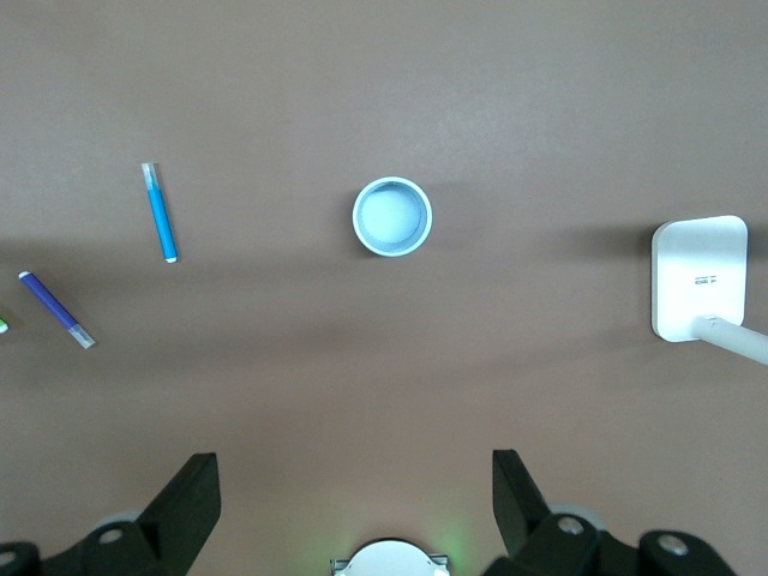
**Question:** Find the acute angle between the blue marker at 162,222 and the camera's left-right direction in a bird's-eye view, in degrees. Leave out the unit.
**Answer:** 80

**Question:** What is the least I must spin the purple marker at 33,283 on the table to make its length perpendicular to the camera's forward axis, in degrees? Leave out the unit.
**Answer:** 54

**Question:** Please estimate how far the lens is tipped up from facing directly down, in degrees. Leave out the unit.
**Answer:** 13

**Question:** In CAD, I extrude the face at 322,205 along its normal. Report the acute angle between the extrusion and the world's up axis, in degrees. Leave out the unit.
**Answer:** 0

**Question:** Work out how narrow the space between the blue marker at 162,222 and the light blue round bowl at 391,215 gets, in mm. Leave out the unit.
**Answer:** 251

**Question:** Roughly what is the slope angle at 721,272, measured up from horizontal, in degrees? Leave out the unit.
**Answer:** 3

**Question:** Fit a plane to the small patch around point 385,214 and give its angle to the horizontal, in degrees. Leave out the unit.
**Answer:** 9

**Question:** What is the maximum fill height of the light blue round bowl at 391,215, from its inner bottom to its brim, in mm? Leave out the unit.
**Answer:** 85

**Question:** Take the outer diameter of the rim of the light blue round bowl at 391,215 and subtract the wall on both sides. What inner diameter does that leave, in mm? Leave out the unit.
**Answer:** 82

